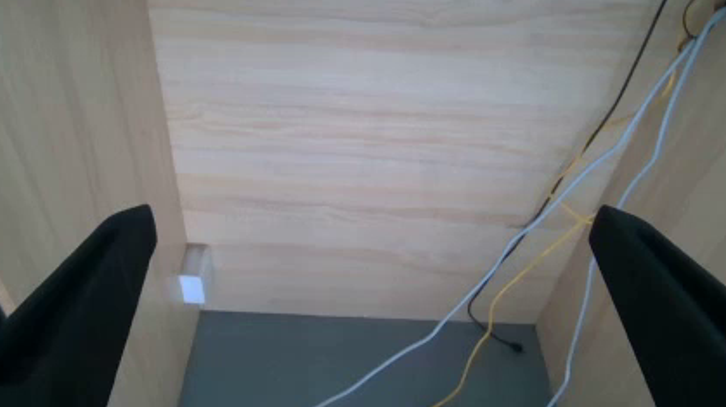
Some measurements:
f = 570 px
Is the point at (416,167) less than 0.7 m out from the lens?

No

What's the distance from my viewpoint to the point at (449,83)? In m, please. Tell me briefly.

About 0.904 m from the camera.

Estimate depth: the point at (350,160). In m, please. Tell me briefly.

Looks like 0.986 m.

